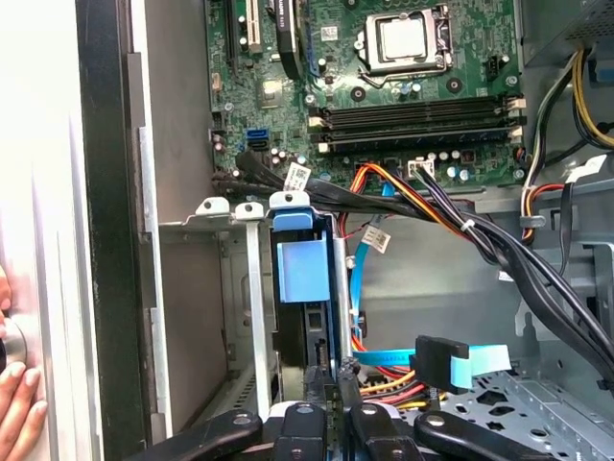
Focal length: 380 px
Query: Is the disk seen at (305, 289) more than 7.4 cm from where the picture was taken? Reply YES or NO.
Result: YES
Query: Seen from the camera, which is farther off, pixel (103, 101) or the black connector seen at (441, 360)?
Result: pixel (103, 101)
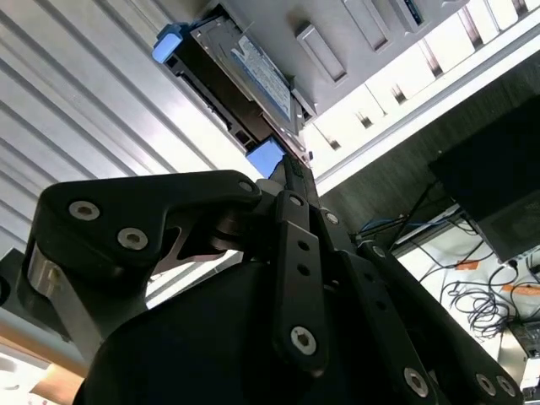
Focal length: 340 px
Query: Is the disk seen at (240, 80) more than 9 cm from where the picture was taken? Reply YES or NO.
Result: YES
Query: Seen from the camera, which is farther off, pixel (512, 138) or pixel (326, 180)?
Result: pixel (512, 138)
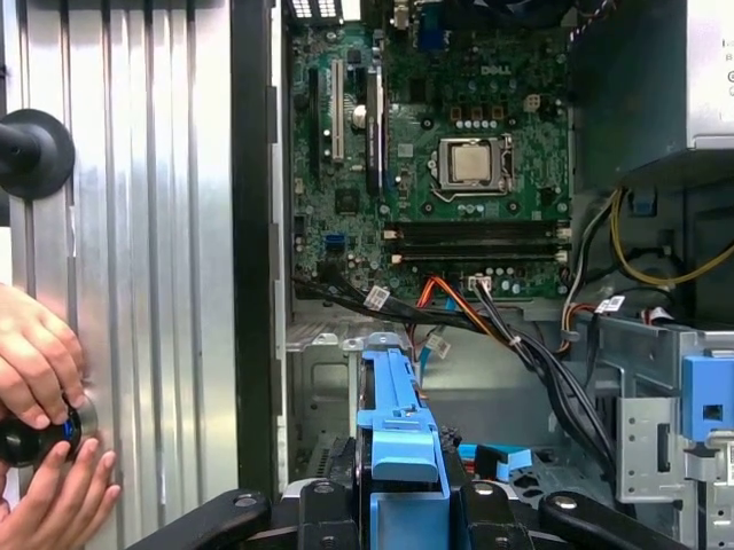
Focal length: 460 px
Query: Is pixel (528, 505) more than 8 cm from where the picture was taken? Reply YES or NO.
Result: YES
Query: Seen from the camera, which is farther off, the blue rail seen at (396, 441) or pixel (32, 241)?
Result: pixel (32, 241)
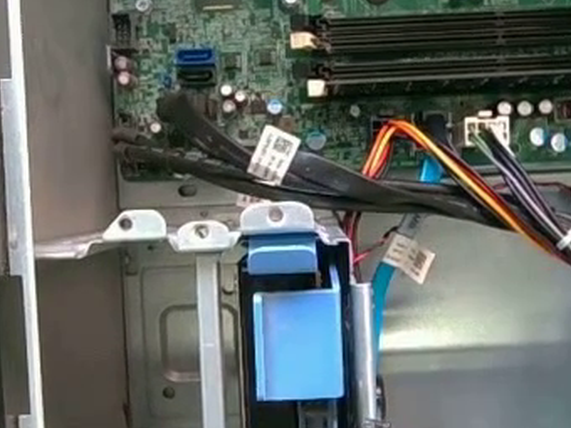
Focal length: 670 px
Query: Is the disk seen at (296, 341) more than 8 cm from where the picture was taken? Reply YES or NO.
Result: YES
Query: Seen from the camera, which is farther off, pixel (205, 89) or the metal drive cage seen at (180, 237)?
Result: pixel (205, 89)
